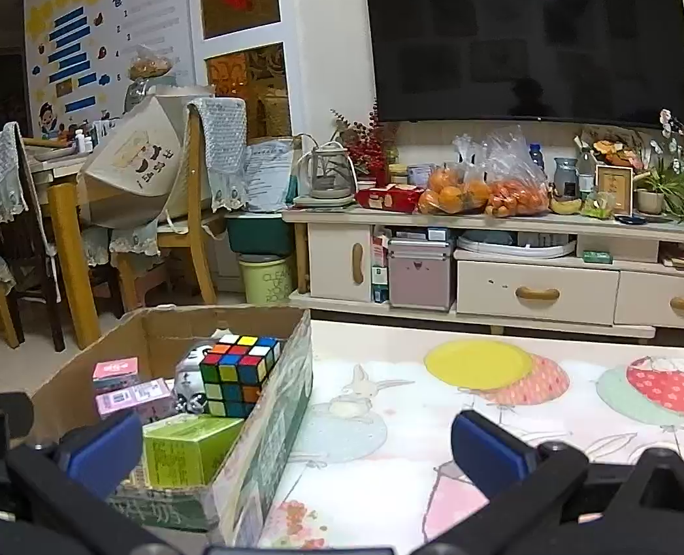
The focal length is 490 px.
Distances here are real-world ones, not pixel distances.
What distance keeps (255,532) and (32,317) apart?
215.6 cm

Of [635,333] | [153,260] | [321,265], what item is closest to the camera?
[635,333]

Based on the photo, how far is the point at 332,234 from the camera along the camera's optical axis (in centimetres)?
162.8

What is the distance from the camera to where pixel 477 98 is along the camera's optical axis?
5.123 ft

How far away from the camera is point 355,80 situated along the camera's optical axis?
1729 millimetres

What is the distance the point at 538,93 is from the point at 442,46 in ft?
1.21

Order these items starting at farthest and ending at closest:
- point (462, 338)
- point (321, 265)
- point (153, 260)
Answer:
point (153, 260), point (321, 265), point (462, 338)

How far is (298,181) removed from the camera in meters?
1.81

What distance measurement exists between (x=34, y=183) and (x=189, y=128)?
0.59m

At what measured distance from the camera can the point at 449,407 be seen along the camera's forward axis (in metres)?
0.48

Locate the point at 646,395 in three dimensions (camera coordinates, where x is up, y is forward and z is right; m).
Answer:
(-0.126, 0.456, 0.345)

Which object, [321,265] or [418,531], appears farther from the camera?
[321,265]

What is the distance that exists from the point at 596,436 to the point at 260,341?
33.1 cm

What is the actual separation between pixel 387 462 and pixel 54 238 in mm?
1617

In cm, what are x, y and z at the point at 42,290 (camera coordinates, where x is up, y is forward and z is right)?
(-3.8, 156.1, -111.2)

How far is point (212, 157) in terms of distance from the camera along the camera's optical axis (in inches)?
63.14

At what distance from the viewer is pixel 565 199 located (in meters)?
1.43

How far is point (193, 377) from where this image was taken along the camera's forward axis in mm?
384

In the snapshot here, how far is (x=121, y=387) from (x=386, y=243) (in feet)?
4.04

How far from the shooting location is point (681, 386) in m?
0.46

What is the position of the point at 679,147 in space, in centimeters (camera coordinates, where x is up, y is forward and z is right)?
(44.7, 130.6, 114.4)

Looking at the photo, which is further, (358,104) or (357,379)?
(358,104)

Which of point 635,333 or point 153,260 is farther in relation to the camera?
point 153,260
